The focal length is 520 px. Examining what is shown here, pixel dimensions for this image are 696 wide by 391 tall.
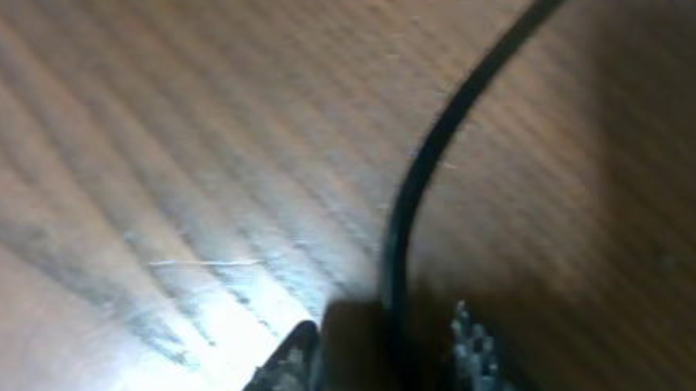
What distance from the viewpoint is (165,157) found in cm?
10.8

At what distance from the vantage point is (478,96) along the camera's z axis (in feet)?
0.328

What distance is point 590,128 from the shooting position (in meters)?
0.096

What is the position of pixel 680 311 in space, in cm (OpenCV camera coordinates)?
(6.1, 2.1, 9.2)

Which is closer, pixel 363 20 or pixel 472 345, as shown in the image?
pixel 472 345

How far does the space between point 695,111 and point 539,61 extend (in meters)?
0.030

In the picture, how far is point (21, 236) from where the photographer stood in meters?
0.112

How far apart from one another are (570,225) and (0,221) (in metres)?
0.116

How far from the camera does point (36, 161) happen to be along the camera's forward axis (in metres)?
0.112

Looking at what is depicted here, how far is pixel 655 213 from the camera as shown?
9.4 cm

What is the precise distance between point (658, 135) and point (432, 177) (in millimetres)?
43

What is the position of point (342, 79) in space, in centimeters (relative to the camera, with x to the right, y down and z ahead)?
(-0.1, -2.3, 10.4)

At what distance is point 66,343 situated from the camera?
109mm

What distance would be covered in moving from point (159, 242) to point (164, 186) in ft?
0.037

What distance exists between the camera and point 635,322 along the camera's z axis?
0.304ft

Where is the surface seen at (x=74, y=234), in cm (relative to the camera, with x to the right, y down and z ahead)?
(-5.6, 0.8, 11.0)

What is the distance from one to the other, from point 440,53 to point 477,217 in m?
0.033

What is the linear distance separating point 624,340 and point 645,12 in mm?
63

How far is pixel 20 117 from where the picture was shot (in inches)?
4.48

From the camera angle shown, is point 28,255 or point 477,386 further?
point 28,255

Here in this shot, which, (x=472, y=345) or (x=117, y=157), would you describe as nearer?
(x=472, y=345)
